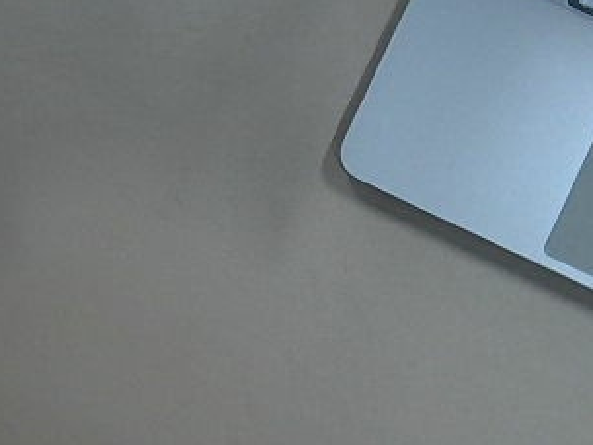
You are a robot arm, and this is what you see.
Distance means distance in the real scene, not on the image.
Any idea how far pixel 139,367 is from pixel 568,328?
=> 16.4 cm.
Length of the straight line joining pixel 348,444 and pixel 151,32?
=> 17.6 cm.
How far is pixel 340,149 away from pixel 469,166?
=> 4.9 cm.
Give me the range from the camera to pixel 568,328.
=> 34.3 cm.
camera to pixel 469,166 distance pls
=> 34.6 cm.
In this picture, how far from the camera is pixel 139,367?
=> 34.3 cm.
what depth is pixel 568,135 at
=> 34.7 cm.
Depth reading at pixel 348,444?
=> 34.0 cm.
